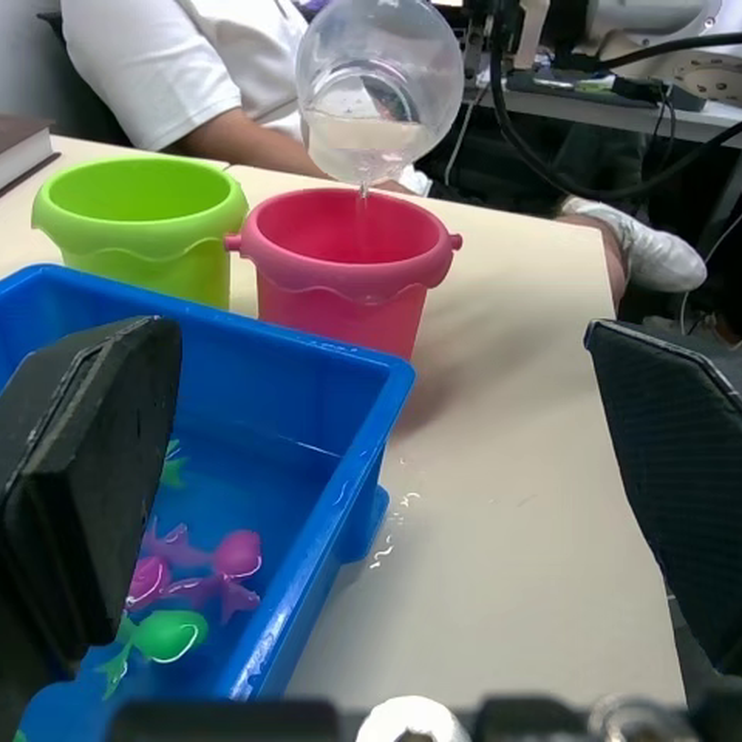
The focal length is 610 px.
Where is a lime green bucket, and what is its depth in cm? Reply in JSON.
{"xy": [107, 228], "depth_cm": 30.6}
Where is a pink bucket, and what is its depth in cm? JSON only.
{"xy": [343, 277], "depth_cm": 28.9}
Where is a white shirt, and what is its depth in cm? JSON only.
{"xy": [169, 62], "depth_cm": 81.0}
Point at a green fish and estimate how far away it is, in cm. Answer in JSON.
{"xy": [164, 634], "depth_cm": 20.8}
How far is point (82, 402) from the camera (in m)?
0.064
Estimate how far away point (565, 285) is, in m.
0.502
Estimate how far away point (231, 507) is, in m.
0.269
